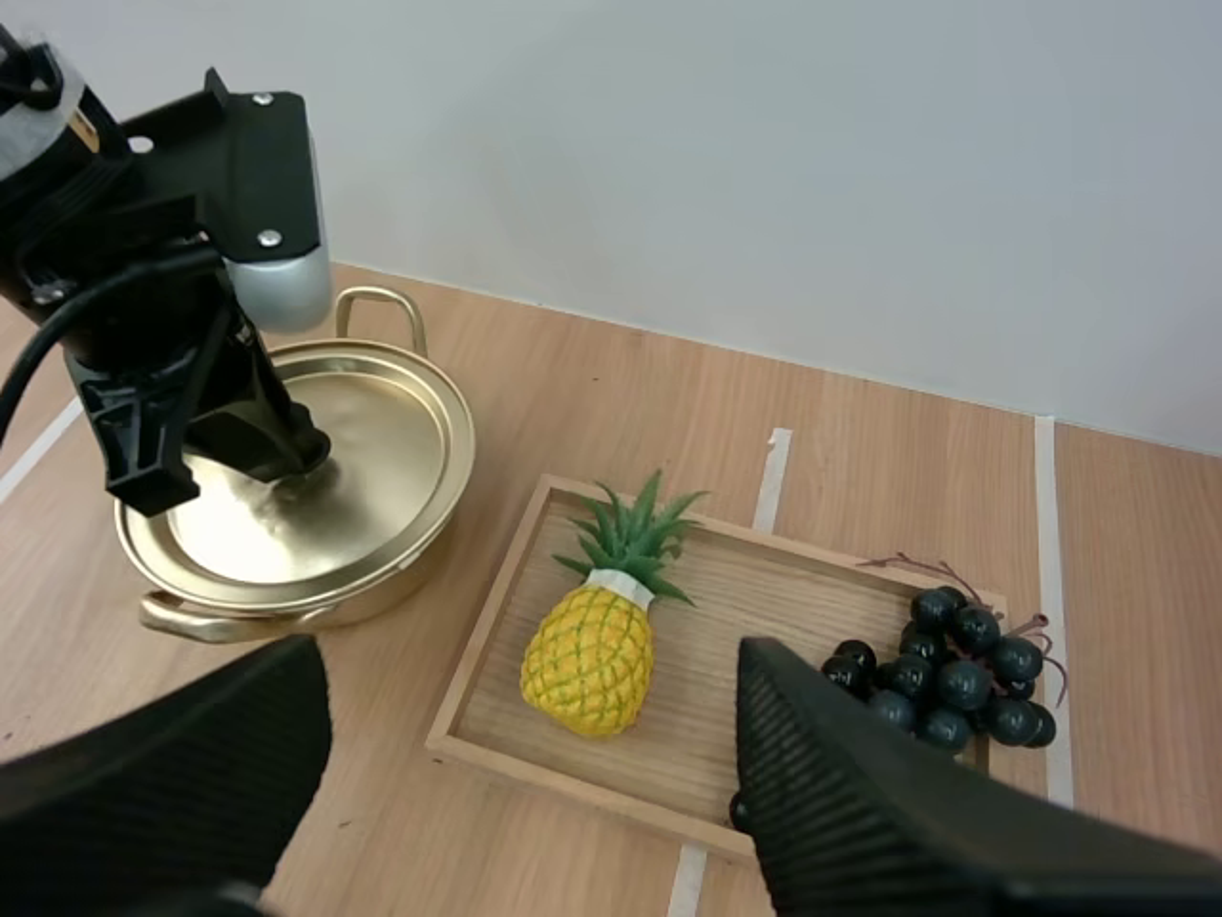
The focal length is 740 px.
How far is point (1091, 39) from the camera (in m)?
0.308
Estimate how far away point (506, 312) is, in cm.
52.8
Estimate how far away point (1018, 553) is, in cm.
42.1
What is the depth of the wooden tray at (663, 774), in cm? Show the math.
True size ~ 15.5 cm
Edge pixels: (631, 816), (730, 526)
Apparent size = sqrt((730 - 631)**2 + (816 - 526)**2) = 306 px
Distance from the camera = focal length * true size / apparent size = 740 * 15.5 / 306 = 37.5 cm
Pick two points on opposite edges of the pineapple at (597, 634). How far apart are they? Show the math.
True size ~ 10.9 cm
Edge pixels: (557, 719), (654, 514)
Apparent size = sqrt((654 - 557)**2 + (719 - 514)**2) = 227 px
